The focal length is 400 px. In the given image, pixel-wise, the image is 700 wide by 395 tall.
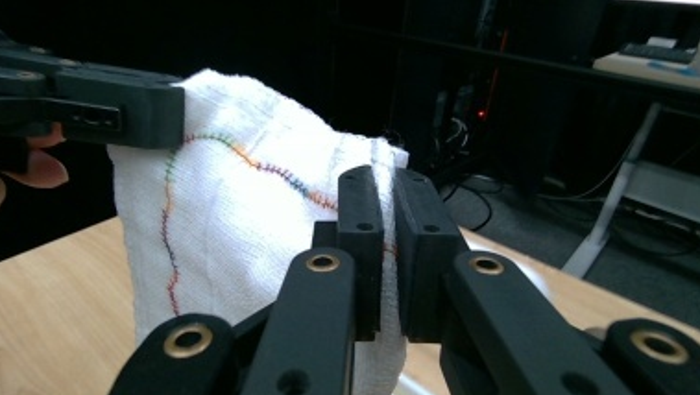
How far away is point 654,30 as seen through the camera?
5.203 ft

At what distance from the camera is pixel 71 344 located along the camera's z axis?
1.189 feet

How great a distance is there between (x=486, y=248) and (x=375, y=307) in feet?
1.494

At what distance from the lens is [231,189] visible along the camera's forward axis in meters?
0.139

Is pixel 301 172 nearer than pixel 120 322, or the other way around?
pixel 301 172

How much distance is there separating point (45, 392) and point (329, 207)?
0.350m

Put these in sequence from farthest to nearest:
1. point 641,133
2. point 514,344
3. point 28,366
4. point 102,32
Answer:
1. point 641,133
2. point 102,32
3. point 28,366
4. point 514,344

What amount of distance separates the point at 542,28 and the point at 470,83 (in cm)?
40.0

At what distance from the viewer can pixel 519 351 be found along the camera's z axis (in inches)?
2.04

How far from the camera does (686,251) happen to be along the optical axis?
159.7 centimetres

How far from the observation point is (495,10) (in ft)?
5.870

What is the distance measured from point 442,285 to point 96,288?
454 mm

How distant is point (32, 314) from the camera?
1.275 ft

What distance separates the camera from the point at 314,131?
14.7cm

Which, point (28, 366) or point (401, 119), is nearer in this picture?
point (28, 366)

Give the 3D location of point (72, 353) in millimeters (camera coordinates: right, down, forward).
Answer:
(-245, 138, 354)

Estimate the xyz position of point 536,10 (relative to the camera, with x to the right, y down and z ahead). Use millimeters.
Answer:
(756, -760, 1601)

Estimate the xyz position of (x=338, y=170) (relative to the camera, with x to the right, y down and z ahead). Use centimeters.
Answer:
(-0.3, -0.8, 12.5)

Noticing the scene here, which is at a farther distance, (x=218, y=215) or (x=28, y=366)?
(x=28, y=366)

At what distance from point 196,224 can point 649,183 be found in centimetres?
167.5

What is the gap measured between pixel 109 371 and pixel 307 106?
4.364 ft

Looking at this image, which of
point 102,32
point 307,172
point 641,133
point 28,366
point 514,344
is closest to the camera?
point 514,344

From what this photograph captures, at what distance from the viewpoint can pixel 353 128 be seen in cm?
168.1
